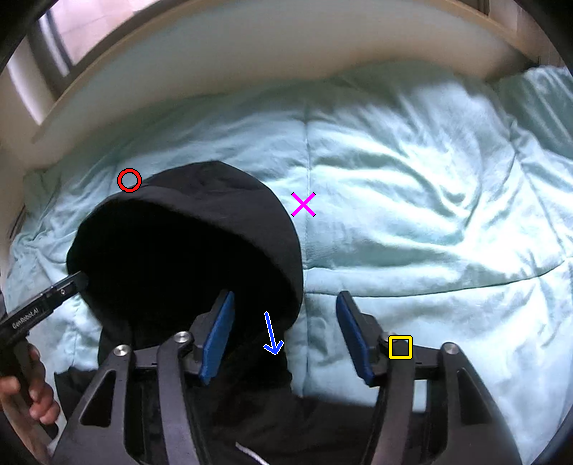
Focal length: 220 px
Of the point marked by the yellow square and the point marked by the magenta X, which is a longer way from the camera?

the point marked by the magenta X

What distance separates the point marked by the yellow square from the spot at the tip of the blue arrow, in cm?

~12.6 cm

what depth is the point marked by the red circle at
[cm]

~29.5 cm

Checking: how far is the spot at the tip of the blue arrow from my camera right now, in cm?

~16.8 cm

